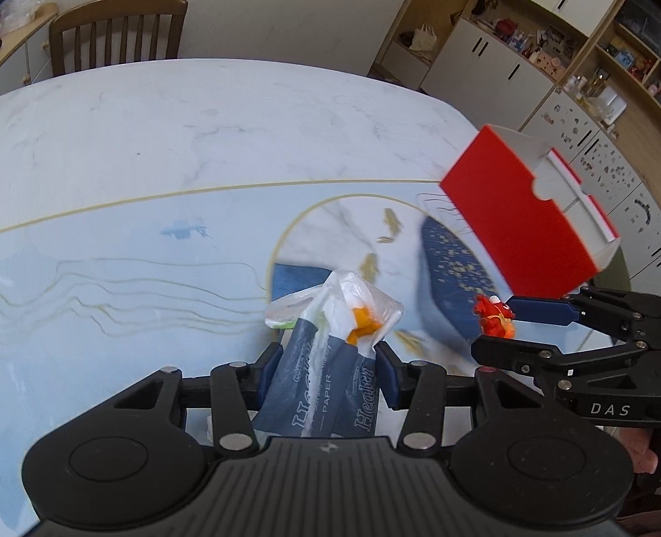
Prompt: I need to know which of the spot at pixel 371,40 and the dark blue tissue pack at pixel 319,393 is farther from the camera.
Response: spot at pixel 371,40

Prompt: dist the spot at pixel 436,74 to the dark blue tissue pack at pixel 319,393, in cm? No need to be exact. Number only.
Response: 275

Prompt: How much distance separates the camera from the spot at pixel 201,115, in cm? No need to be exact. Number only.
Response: 30

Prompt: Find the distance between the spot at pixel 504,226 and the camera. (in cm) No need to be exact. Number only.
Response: 31

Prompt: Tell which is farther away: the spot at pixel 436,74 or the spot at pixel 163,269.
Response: spot at pixel 436,74

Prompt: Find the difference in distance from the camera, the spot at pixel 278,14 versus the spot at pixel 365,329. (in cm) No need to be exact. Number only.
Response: 69

